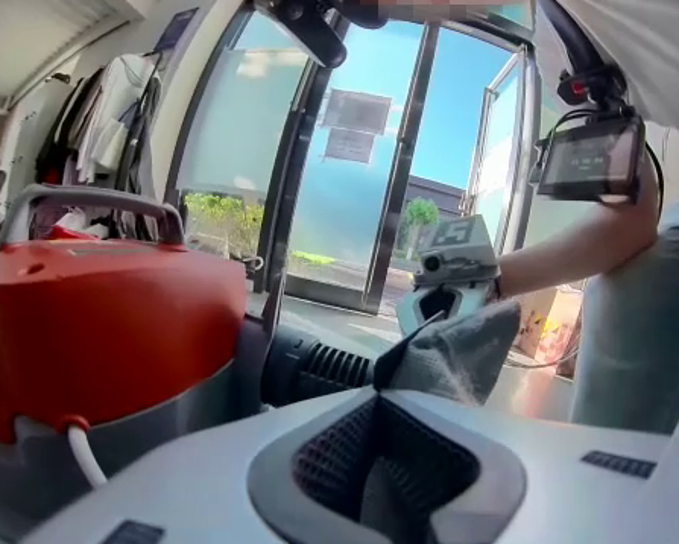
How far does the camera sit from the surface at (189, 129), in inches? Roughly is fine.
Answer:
Looks like 66 in.
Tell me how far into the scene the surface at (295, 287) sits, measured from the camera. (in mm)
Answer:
It's about 1652 mm away.
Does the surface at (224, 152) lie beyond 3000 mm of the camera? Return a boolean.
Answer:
false
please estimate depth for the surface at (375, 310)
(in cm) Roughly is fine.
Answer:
The camera is 157 cm from the surface at (375, 310).
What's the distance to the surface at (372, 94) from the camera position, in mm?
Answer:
Maybe 1441 mm.
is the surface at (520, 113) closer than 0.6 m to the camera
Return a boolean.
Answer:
false
